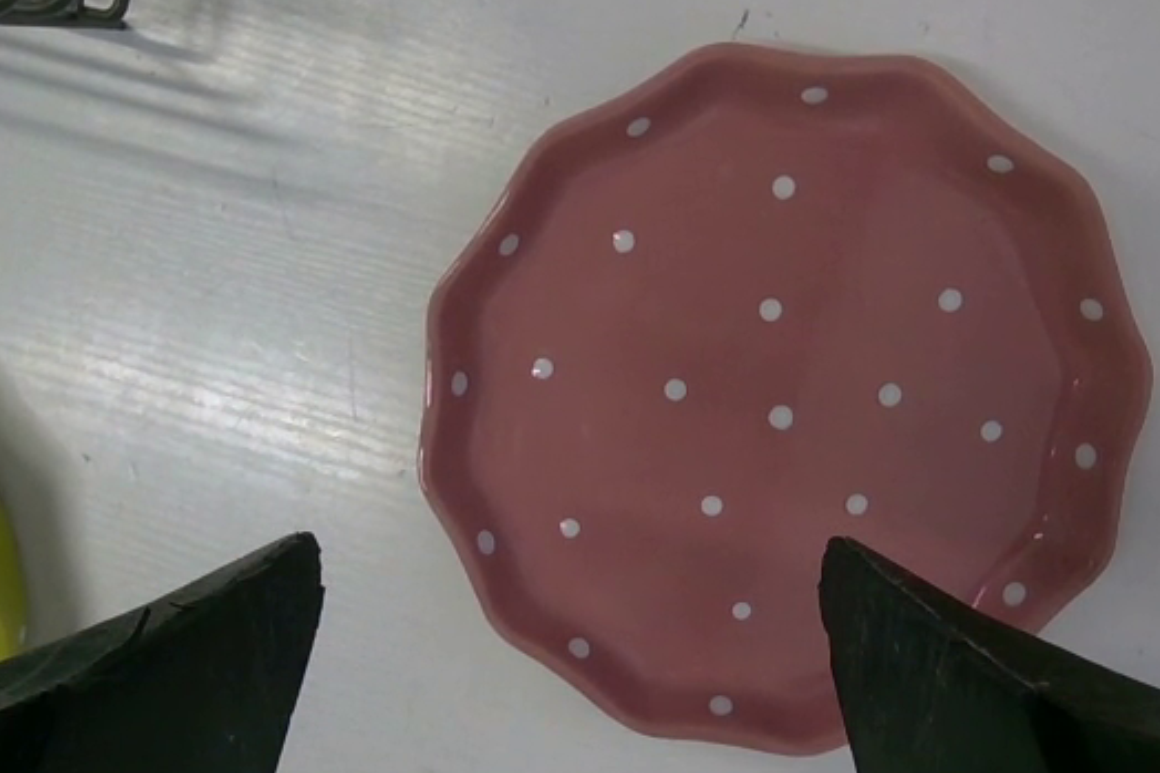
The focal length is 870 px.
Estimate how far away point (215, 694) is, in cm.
11.0
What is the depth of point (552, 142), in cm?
22.8
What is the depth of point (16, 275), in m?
0.269
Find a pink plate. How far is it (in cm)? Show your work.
Location: (784, 302)
Edges: (464, 560), (1100, 220)
Size in the image = √((1100 - 464)² + (560 - 220)²) = 721 px
True size ≈ 19.4 cm
Depth = focal length · true size / size in the image = 870 · 19.4 / 721 = 23.4 cm
